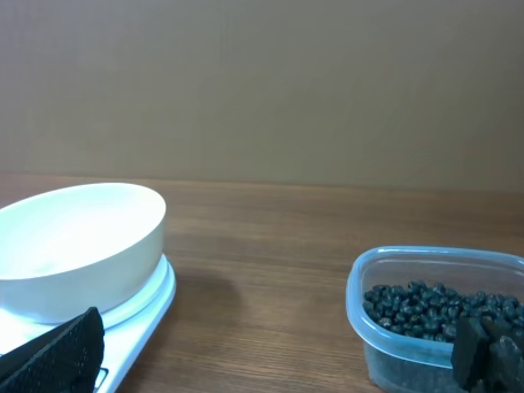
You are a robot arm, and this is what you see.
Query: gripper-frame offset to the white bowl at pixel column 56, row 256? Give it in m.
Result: left 0.237, down 0.143 and forward 0.248
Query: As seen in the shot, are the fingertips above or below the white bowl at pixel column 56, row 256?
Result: below
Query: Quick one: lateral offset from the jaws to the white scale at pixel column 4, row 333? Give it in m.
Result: left 0.242
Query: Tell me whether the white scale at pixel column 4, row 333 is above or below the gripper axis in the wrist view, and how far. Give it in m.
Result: down 0.168
